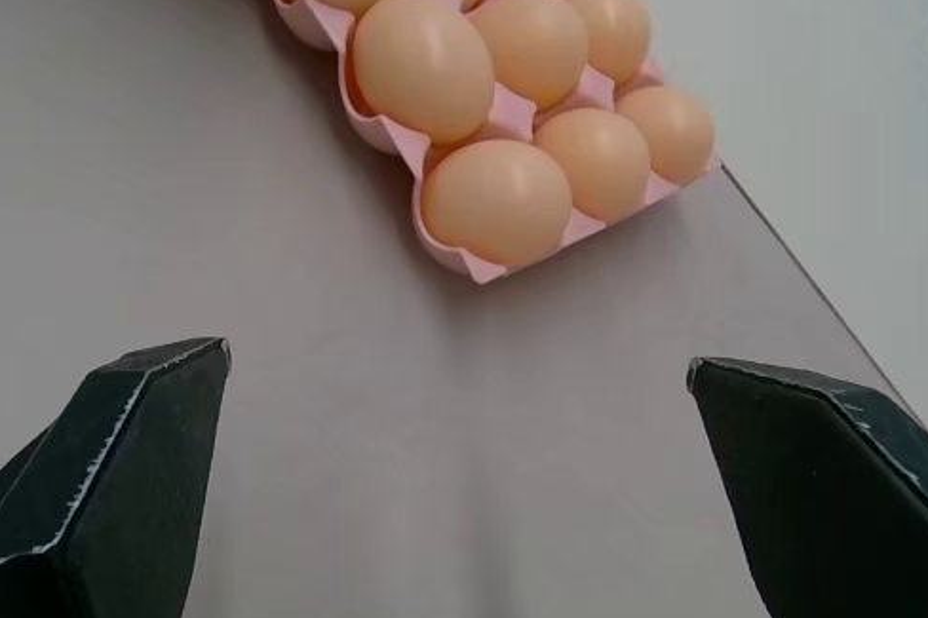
**Question:** What's the actual width across the egg seen at 499,196 in metres? No need to be exact. Return JSON.
**Answer:** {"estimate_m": 0.04}

